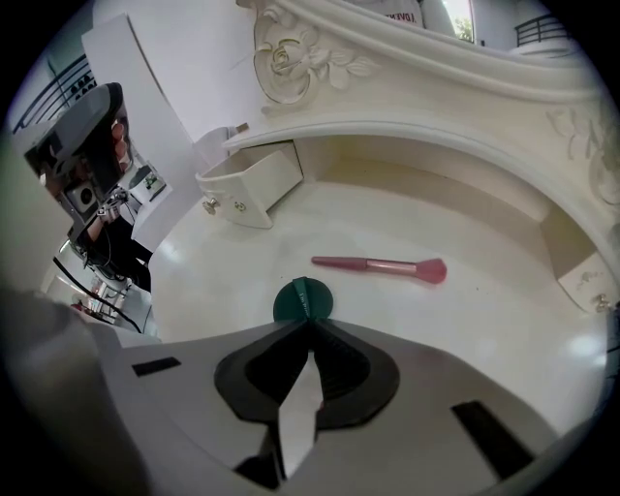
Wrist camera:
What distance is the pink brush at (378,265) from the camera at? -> About 4.6in.
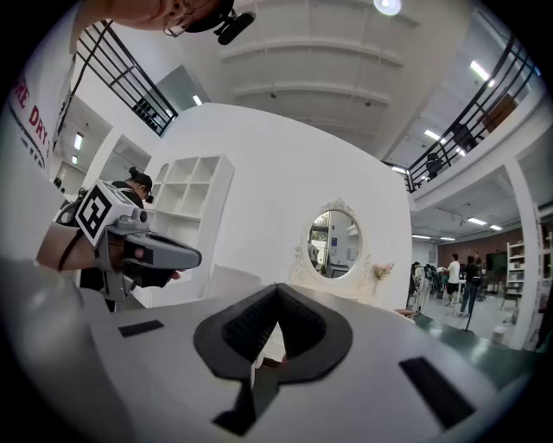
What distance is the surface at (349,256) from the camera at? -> About 40.3in.
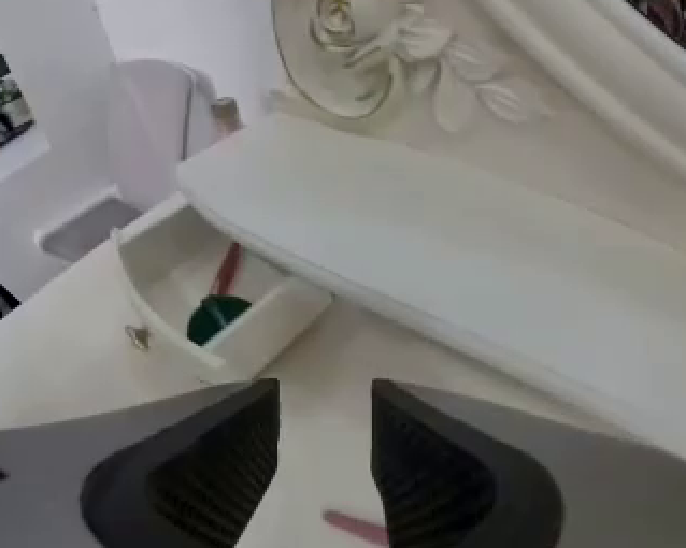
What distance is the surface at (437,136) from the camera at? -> About 8.4in.
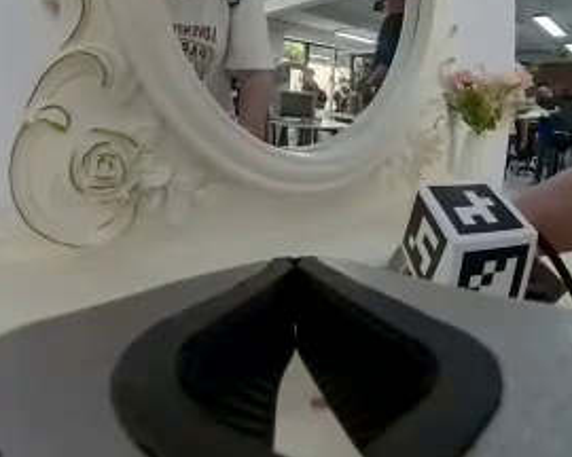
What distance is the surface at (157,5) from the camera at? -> About 8.7in.
